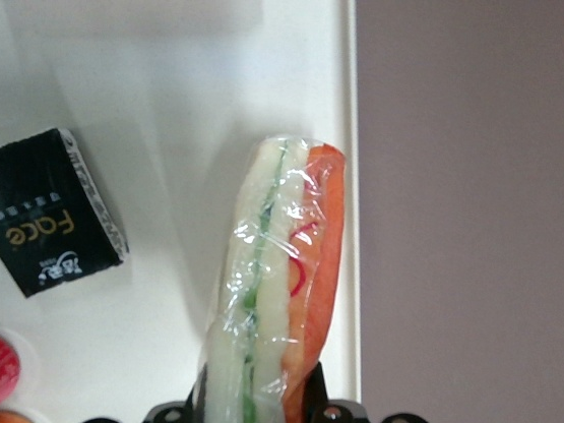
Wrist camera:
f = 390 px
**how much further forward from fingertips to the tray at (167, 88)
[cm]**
Still 7.0 centimetres.

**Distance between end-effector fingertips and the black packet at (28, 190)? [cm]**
14.2 centimetres away.

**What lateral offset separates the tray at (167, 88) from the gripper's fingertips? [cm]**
I'd say 5.6 centimetres to the left.

